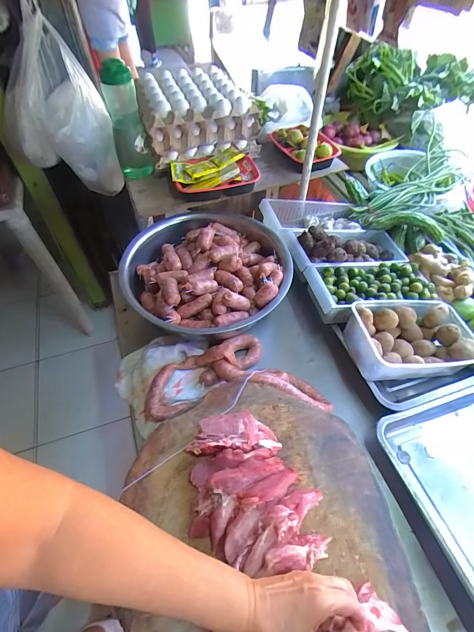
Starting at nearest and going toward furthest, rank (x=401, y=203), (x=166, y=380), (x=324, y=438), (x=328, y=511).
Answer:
(x=328, y=511) → (x=324, y=438) → (x=166, y=380) → (x=401, y=203)

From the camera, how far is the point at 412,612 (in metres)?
0.42

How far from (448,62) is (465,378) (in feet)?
3.64

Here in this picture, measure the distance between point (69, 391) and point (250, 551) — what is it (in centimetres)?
131.1

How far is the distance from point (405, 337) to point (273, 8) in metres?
2.08

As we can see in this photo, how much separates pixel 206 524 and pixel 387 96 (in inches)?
52.44

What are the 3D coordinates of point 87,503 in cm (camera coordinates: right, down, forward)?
(-14.2, 17.8, 31.8)

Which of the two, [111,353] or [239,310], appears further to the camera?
[111,353]

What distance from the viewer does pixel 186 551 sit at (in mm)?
352

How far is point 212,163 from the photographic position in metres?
0.86

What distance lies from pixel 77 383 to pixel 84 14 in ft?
7.47

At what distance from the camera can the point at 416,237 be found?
88.2cm

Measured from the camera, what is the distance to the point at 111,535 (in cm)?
31.5

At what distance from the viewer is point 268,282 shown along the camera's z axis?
68.8cm

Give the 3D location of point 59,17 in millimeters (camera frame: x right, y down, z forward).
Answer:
(-456, -767, 859)

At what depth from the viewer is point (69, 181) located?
3.631 feet

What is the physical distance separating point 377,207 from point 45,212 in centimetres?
114.8

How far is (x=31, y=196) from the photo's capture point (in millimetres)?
1179

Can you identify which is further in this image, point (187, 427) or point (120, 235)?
point (120, 235)

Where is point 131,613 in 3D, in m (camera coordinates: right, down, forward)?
(-0.129, 0.362, 0.408)

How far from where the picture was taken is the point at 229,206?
3.214 ft

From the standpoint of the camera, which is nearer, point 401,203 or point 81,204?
point 401,203

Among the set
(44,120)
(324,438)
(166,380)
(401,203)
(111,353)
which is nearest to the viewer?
(324,438)
